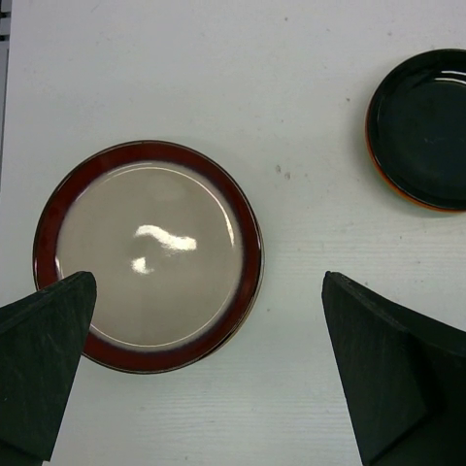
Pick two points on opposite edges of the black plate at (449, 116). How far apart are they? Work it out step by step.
Physical span ≈ 14.8 cm
Edges: (448, 49), (448, 210)
Apparent span = 210 - 49 = 161 px
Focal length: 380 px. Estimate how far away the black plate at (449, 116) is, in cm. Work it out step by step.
Depth = focal length * physical span / apparent span = 380 * 14.8 / 161 = 34.9 cm
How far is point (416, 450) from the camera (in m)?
0.08
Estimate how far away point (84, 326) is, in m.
0.14
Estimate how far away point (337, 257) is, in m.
0.36
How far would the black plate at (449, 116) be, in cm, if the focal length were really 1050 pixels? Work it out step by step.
Depth = focal length * physical span / apparent span = 1050 * 14.8 / 161 = 96.5 cm
